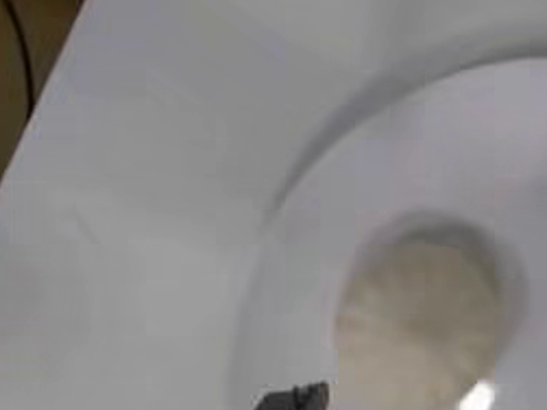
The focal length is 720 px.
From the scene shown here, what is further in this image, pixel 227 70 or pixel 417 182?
pixel 227 70

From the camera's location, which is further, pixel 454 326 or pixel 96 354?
pixel 96 354

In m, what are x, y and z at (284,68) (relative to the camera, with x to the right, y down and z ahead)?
(0.007, -0.068, 0.369)

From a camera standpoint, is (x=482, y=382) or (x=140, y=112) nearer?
(x=482, y=382)

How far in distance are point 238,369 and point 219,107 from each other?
0.130m

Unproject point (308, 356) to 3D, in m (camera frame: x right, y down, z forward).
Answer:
(0.018, 0.075, 0.356)

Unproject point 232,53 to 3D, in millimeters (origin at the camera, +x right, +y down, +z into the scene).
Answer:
(-19, -76, 375)

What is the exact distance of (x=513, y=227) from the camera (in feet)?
1.101

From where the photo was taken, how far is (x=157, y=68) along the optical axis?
1.258ft

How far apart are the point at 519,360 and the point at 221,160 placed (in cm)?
18.1

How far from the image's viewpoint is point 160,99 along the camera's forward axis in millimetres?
383

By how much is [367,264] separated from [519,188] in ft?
0.274

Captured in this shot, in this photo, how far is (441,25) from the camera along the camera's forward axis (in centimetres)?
35.1

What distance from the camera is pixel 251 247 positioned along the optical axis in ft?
1.219

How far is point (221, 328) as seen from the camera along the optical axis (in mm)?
375

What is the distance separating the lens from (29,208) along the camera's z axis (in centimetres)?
39.7

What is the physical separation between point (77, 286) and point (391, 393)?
169 millimetres

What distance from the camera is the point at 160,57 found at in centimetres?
38.3

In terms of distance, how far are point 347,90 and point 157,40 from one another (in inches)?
3.91

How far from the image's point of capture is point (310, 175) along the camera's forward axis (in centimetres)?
33.8

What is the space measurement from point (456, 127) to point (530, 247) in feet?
0.229
